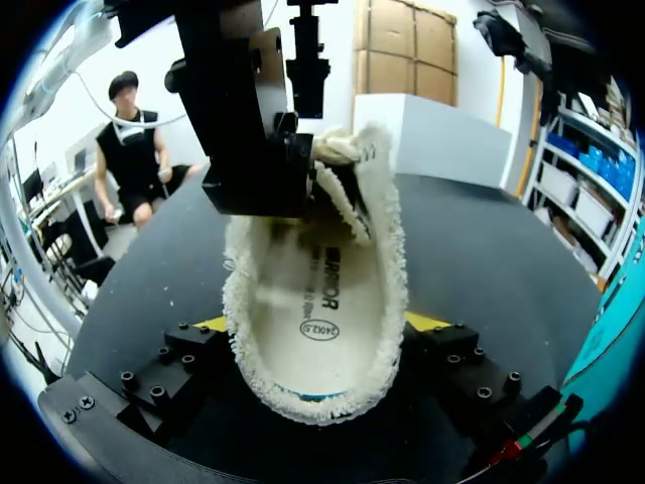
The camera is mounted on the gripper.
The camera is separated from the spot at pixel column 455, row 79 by 103 cm.
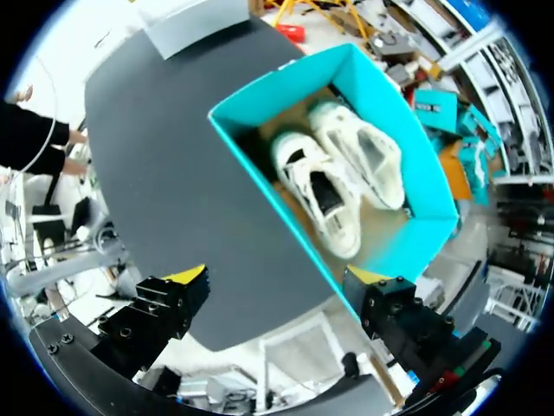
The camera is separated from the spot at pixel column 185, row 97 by 35 cm.
